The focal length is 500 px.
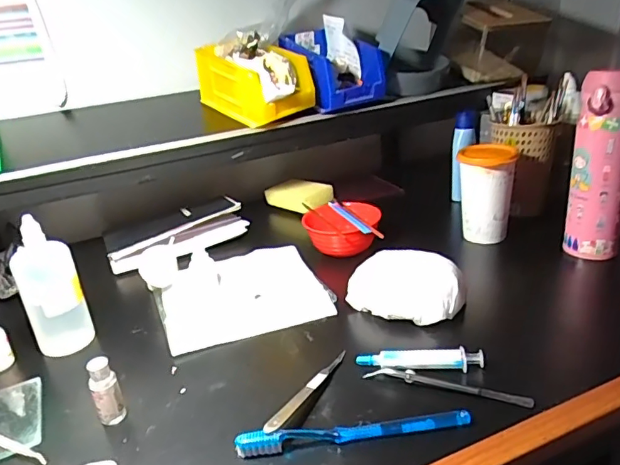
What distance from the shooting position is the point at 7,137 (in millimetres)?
741

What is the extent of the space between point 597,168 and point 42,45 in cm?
76.7

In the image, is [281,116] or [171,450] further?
[281,116]

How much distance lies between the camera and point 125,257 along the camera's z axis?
0.723 metres

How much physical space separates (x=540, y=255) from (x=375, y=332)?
26.8 cm

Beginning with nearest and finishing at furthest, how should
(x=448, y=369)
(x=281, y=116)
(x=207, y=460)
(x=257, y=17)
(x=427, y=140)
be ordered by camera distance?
(x=207, y=460)
(x=448, y=369)
(x=281, y=116)
(x=257, y=17)
(x=427, y=140)

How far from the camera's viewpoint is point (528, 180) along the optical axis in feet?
2.432

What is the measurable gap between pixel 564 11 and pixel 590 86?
0.612m

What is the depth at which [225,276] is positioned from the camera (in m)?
0.658

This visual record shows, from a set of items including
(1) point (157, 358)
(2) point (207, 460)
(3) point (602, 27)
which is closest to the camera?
(2) point (207, 460)

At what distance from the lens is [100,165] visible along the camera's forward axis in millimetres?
645

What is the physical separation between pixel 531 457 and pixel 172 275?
46.2cm

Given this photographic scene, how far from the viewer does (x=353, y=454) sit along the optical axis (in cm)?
39.4

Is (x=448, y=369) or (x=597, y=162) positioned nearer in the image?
(x=448, y=369)

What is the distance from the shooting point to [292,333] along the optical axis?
54.9cm

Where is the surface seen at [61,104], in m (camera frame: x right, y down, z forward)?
(-0.393, -0.201, 0.780)

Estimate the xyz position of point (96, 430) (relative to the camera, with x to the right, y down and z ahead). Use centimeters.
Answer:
(-19.1, 17.7, 44.3)

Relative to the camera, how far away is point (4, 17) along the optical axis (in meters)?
0.704

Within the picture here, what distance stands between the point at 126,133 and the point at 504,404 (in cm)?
67.6

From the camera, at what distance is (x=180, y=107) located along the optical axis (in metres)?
0.803

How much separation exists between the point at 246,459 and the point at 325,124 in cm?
49.7

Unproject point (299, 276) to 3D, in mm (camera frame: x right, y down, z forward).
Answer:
(-13, 56, 638)

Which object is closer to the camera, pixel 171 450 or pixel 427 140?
pixel 171 450
